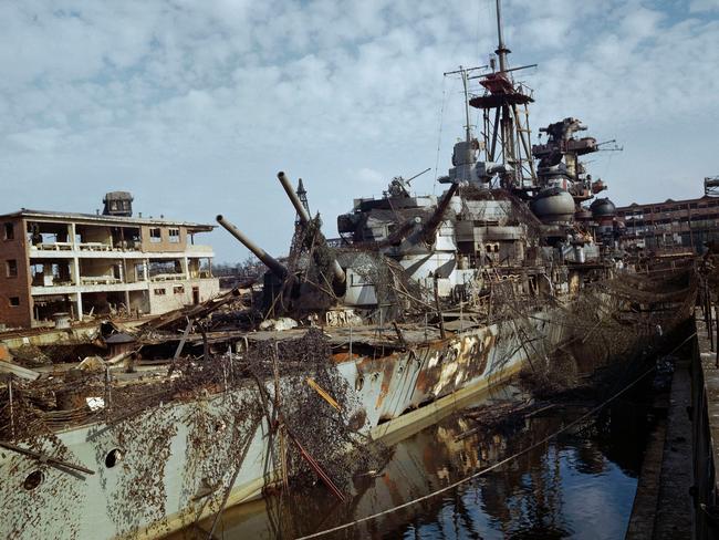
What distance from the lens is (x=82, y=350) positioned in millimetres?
15453

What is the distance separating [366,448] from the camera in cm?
1395

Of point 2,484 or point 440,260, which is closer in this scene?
point 2,484

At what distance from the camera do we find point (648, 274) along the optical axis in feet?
115

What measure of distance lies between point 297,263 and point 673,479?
12408 mm

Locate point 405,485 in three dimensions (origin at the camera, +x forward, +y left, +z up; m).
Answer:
(12.96, -1.00, -4.70)

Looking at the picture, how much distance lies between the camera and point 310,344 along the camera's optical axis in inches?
500

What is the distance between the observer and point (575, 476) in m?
12.9

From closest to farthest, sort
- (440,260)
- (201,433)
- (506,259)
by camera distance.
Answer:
(201,433) < (440,260) < (506,259)

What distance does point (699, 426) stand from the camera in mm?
8992

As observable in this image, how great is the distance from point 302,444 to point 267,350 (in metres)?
2.04

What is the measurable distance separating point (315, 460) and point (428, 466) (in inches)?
132

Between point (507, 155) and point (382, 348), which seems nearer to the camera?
point (382, 348)

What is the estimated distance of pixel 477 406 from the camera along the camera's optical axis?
1870cm

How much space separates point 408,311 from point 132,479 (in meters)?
11.8

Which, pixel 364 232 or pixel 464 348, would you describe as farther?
pixel 364 232

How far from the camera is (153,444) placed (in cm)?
999

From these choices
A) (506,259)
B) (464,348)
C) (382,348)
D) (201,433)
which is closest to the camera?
(201,433)

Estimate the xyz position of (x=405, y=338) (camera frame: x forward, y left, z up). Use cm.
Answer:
(1705, -132, -196)

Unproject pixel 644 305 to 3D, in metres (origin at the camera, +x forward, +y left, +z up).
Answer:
(28.36, -13.62, -1.72)

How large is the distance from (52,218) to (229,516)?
61.3 ft

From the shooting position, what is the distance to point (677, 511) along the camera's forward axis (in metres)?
9.08

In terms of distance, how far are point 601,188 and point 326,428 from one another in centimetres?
4603
